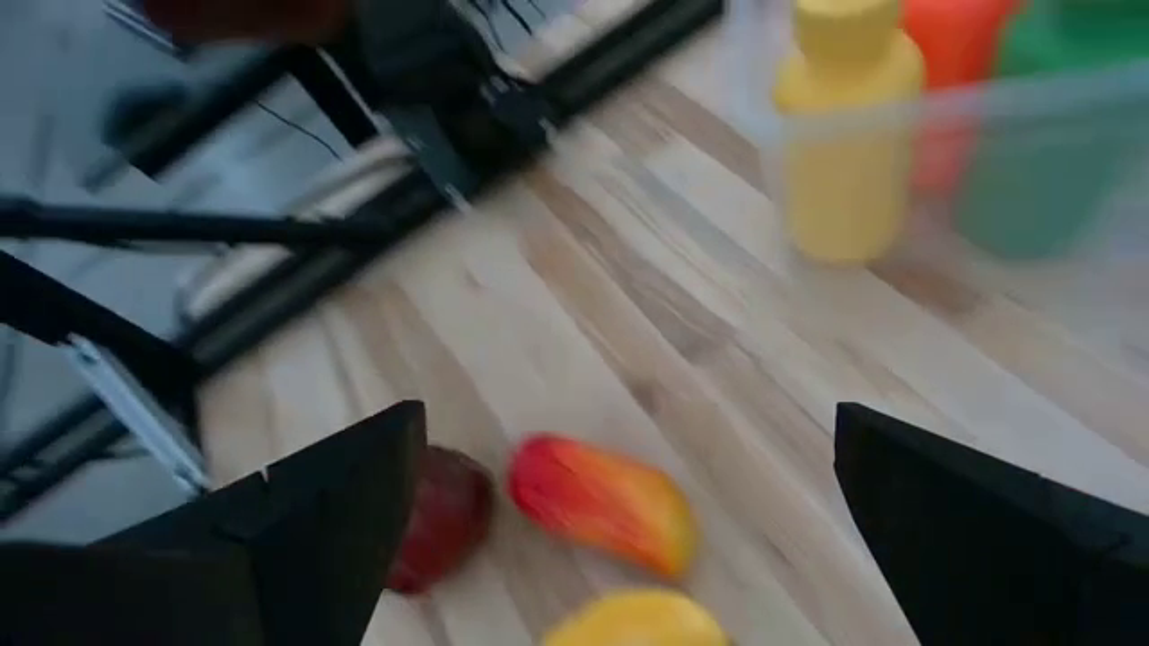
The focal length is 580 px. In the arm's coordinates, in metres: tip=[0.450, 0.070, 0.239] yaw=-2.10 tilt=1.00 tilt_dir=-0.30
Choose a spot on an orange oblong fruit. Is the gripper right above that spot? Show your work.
Orange oblong fruit: pixel (600, 499)
Going straight down, the gripper lands at: (759, 614)
Offset right in the image ≈ -0.071 m
Offset up in the image ≈ 0.054 m
Image right, in the arm's axes = (cos(yaw), sin(yaw)) = (cos(-2.10), sin(-2.10)) = (-0.505, -0.863)
Image up, in the arm's axes = (-sin(yaw), cos(yaw)) = (0.863, -0.505)
Move = offset right × image right + offset up × image up = -0.071 × (-0.505, -0.863) + 0.054 × (0.863, -0.505) = (0.082, 0.034) m
Target = tip + move = (0.450, 0.070) + (0.082, 0.034) = (0.532, 0.104) m
Distance to move = √(0.082² + 0.034²) = 0.089 m
Lined up (within 0.02 m)? 0.089 ≥ 0.02, so no
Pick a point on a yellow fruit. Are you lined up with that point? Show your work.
Yellow fruit: pixel (640, 618)
Going straight down, the gripper lands at: (759, 614)
Offset right in the image ≈ -0.053 m
Offset up in the image ≈ -0.005 m
Image right, in the arm's axes = (cos(yaw), sin(yaw)) = (cos(-2.10), sin(-2.10)) = (-0.505, -0.863)
Image up, in the arm's axes = (-sin(yaw), cos(yaw)) = (0.863, -0.505)
Move = offset right × image right + offset up × image up = -0.053 × (-0.505, -0.863) + (-0.005) × (0.863, -0.505) = (0.022, 0.048) m
Target = tip + move = (0.450, 0.070) + (0.022, 0.048) = (0.472, 0.118) m
Distance to move = √(0.022² + 0.048²) = 0.053 m
Lined up (within 0.02 m)? 0.053 ≥ 0.02, so no
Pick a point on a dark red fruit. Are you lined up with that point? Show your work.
Dark red fruit: pixel (453, 510)
Going straight down, the gripper lands at: (759, 614)
Offset right in the image ≈ -0.157 m
Offset up in the image ≈ 0.054 m
Image right, in the arm's axes = (cos(yaw), sin(yaw)) = (cos(-2.10), sin(-2.10)) = (-0.505, -0.863)
Image up, in the arm's axes = (-sin(yaw), cos(yaw)) = (0.863, -0.505)
Move = offset right × image right + offset up × image up = -0.157 × (-0.505, -0.863) + 0.054 × (0.863, -0.505) = (0.126, 0.108) m
Target = tip + move = (0.450, 0.070) + (0.126, 0.108) = (0.576, 0.178) m
Distance to move = √(0.126² + 0.108²) = 0.166 m
Lined up (within 0.02 m)? 0.166 ≥ 0.02, so no
